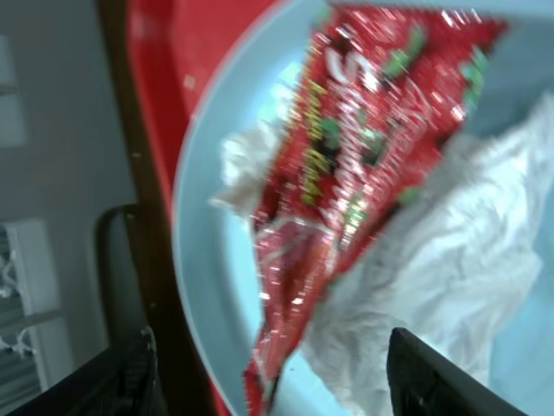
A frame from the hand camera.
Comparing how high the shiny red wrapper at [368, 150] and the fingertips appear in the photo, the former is higher.
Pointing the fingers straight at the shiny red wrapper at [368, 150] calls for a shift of 0.03 metres to the right and 0.04 metres up.
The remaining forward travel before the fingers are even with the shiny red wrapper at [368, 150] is 0.03 metres.
